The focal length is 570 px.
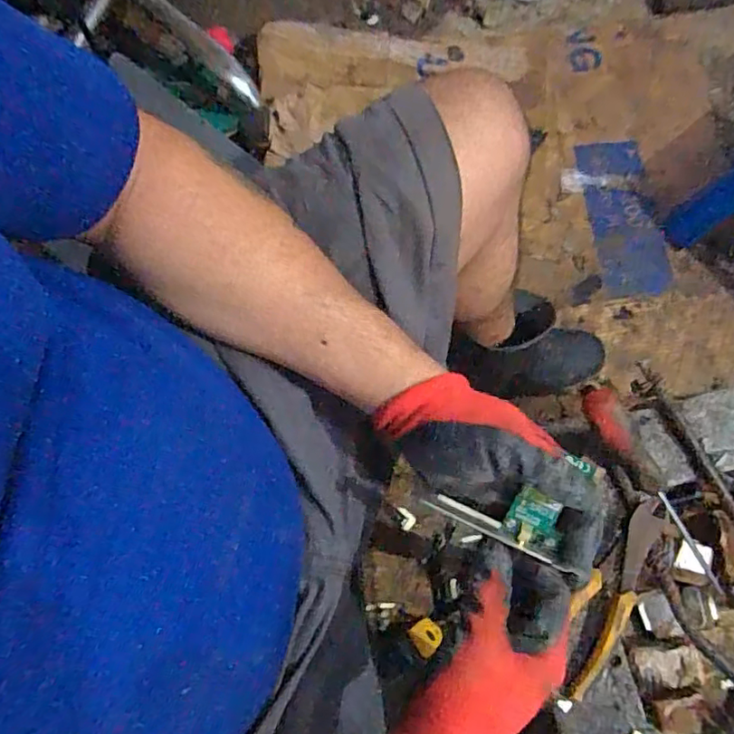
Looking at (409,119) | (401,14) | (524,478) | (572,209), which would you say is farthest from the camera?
(401,14)

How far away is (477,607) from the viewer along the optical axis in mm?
342

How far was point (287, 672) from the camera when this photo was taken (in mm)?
370

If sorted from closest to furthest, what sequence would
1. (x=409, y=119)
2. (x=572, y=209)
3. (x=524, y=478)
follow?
1. (x=524, y=478)
2. (x=409, y=119)
3. (x=572, y=209)

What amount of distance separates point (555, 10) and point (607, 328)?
597mm

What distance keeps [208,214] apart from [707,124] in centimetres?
97.6

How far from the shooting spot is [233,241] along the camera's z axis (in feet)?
1.157

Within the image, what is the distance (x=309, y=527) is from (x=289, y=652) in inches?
3.18

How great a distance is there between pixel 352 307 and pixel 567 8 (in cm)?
96.9

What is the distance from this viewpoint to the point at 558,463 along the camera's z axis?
327mm

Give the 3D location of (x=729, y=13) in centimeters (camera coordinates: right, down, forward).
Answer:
(65.5, -63.7, 101.1)

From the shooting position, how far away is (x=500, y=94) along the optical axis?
428mm

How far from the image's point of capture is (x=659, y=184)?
0.935 m

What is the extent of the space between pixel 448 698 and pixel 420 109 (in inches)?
15.26

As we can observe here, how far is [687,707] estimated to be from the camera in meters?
0.671

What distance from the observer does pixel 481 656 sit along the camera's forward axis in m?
0.322

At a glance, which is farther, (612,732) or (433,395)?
(612,732)

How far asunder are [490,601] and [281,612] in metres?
0.138

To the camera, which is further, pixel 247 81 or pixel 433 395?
pixel 247 81

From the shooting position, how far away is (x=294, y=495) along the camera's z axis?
1.307 ft

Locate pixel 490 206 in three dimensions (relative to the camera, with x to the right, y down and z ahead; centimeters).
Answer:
(10.0, -12.8, 46.0)

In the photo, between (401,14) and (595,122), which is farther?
(401,14)

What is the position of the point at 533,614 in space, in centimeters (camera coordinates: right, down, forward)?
(10.4, 15.4, 34.0)
